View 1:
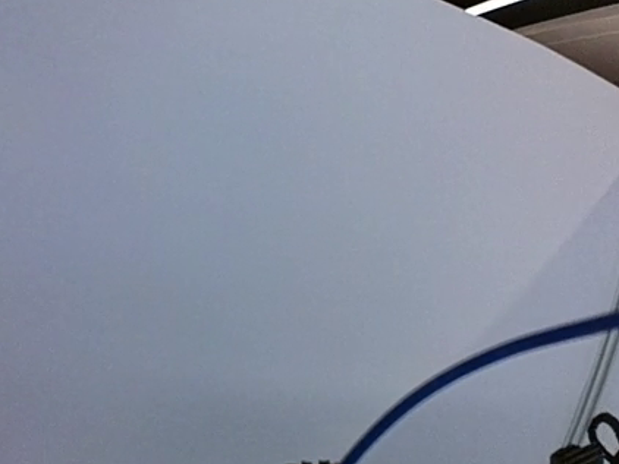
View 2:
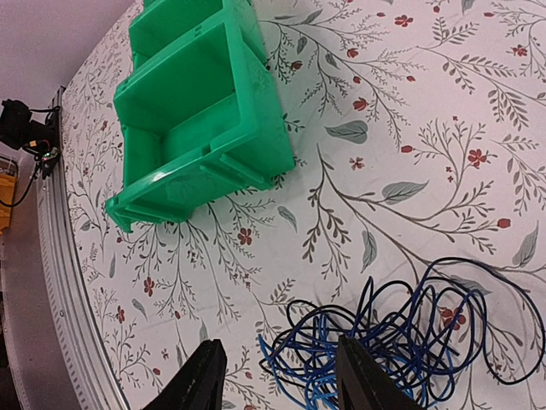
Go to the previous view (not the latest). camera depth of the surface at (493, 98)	71.7 cm
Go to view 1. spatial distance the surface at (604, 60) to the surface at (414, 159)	331.5 cm
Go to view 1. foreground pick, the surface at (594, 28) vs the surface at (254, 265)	the surface at (254, 265)
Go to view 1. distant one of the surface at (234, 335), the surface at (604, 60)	the surface at (604, 60)
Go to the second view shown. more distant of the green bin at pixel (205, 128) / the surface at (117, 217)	the green bin at pixel (205, 128)
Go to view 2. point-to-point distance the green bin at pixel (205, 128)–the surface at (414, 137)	18.9 cm
